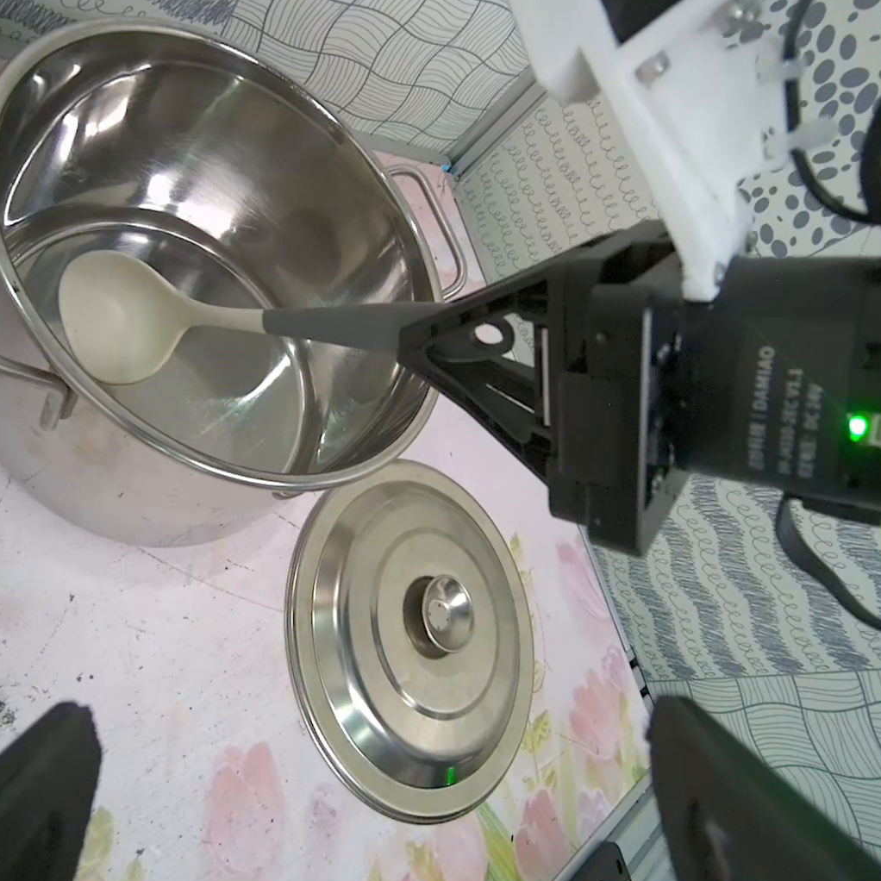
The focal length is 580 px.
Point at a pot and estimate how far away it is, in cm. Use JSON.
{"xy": [150, 146], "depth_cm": 39.9}
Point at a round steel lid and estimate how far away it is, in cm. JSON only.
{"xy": [409, 627], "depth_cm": 46.9}
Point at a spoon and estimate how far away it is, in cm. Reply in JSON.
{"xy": [127, 315], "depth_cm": 36.1}
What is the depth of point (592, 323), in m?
0.133
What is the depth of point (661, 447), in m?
0.147
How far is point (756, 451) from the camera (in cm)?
14.0
